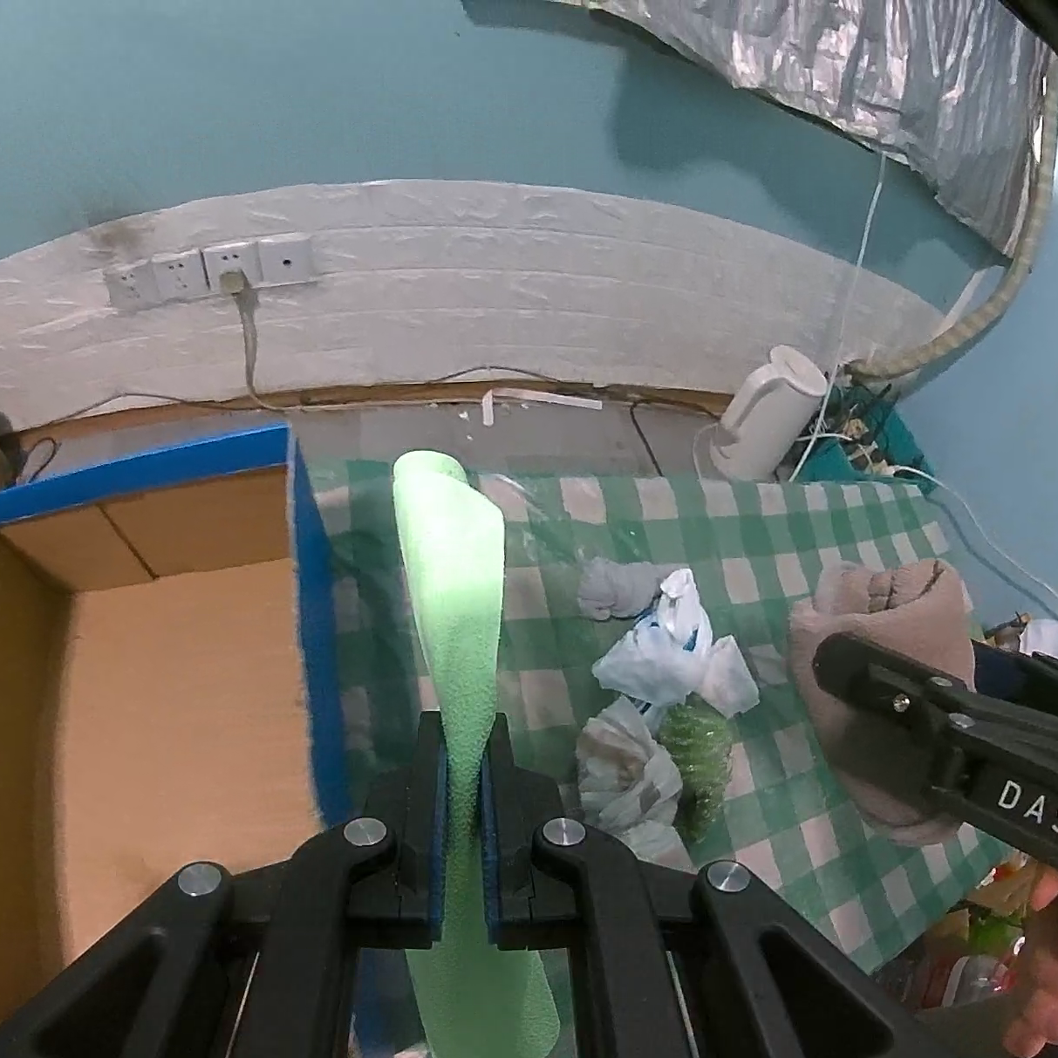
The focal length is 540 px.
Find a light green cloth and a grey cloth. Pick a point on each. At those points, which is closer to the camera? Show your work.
Light green cloth: at (486, 1006), depth ~ 10.3 cm
Grey cloth: at (612, 588), depth ~ 31.4 cm
Depths: 10.3 < 31.4
Answer: light green cloth
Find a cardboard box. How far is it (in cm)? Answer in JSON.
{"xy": [127, 691], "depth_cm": 28.6}
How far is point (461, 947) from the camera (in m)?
0.103
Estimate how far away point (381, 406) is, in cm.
91.2
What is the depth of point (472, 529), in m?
0.141
